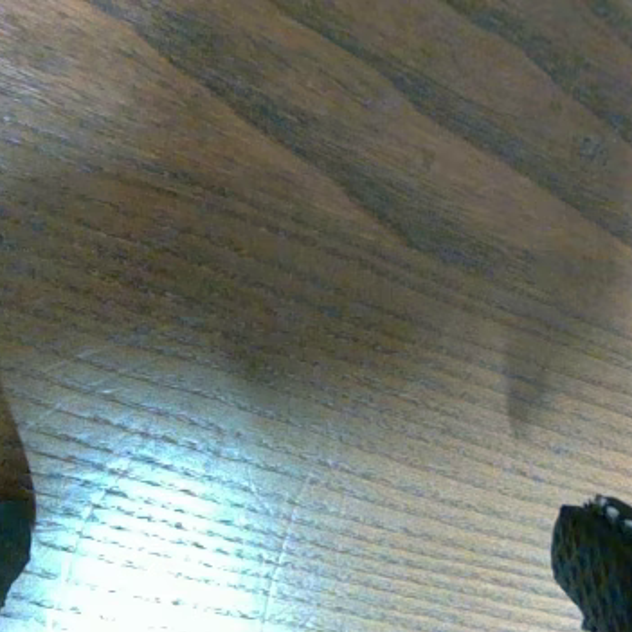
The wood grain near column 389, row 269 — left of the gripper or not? No.
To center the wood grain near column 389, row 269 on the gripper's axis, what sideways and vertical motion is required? 1.7 cm to the right and 3.6 cm up.
